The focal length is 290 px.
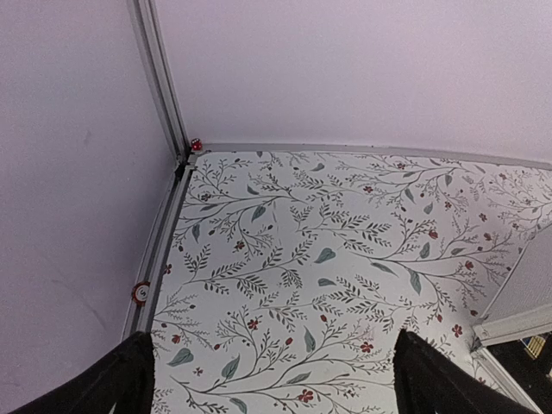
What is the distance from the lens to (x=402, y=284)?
0.352 meters

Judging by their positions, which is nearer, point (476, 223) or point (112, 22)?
point (112, 22)

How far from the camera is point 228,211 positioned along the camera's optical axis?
0.439 meters

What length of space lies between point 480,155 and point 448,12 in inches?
12.31

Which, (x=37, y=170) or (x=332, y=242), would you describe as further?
(x=332, y=242)

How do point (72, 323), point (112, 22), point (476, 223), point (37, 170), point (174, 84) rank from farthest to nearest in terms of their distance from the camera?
1. point (174, 84)
2. point (476, 223)
3. point (112, 22)
4. point (72, 323)
5. point (37, 170)

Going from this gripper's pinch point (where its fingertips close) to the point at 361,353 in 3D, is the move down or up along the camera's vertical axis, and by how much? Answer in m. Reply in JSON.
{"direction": "down", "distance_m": 0.122}

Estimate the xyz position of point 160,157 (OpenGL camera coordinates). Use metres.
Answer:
(-0.201, 0.081, -0.495)

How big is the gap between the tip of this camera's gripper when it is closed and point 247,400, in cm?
24.6

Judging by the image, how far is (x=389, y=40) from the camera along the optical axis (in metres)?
0.382

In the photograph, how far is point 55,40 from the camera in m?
0.211

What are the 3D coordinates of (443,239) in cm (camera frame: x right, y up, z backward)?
(25.7, -5.5, -39.1)

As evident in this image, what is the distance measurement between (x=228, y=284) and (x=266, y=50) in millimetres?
346

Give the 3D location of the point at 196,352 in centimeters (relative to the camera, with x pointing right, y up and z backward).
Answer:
(-9.1, -17.6, -30.9)

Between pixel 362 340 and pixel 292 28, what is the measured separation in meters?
0.433

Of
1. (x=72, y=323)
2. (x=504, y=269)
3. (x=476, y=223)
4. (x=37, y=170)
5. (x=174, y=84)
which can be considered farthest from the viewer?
(x=174, y=84)

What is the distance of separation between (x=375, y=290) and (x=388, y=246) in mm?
71

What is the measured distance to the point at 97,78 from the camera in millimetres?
295

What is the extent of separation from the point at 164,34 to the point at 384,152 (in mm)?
432

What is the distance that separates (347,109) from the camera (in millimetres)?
487

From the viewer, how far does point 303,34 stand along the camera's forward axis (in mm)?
390

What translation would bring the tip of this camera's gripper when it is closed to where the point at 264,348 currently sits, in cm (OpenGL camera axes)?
(-1.1, -11.5, -21.8)

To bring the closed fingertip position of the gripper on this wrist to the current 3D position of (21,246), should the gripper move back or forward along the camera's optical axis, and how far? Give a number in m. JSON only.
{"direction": "forward", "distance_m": 0.103}

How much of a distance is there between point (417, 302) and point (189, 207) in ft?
1.174

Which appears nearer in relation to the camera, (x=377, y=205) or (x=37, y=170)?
(x=37, y=170)

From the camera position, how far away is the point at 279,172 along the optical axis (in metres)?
0.486

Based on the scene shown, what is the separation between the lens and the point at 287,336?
32.0 centimetres
